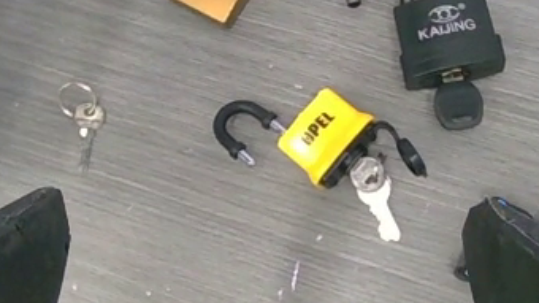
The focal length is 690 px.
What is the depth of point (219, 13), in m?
0.418
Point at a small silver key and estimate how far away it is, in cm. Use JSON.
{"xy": [370, 178], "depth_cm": 38.8}
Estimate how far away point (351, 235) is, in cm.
39.2
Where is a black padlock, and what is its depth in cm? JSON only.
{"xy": [449, 38], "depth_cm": 38.6}
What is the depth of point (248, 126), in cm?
41.5
